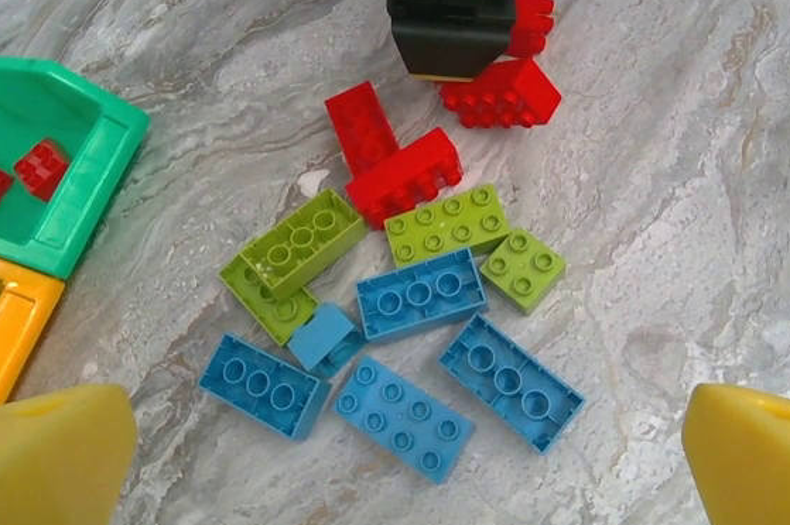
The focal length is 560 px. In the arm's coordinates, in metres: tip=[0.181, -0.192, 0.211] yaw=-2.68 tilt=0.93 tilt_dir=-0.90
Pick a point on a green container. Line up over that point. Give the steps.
Green container: at (82, 172)
Spot straight below the gripper: (514, 455)
Error right in the picture ≈ -0.252 m
Error up in the picture ≈ 0.165 m
Picture right, in the arm's axes = (cos(yaw), sin(yaw)) = (cos(-2.68), sin(-2.68)) = (-0.895, -0.445)
Picture up, in the arm's axes = (-sin(yaw), cos(yaw)) = (0.445, -0.895)
Move = error right * picture right + error up * picture up = -0.252 * (-0.895, -0.445) + 0.165 * (0.445, -0.895) = (0.299, -0.036) m
New position = tip + move = (0.181, -0.192) + (0.299, -0.036) = (0.480, -0.228) m
Length of the move = sqrt(0.299^2 + (-0.036)^2) = 0.301 m
Lined up before moving (within 0.02 m)? 0.301 >= 0.02, so no
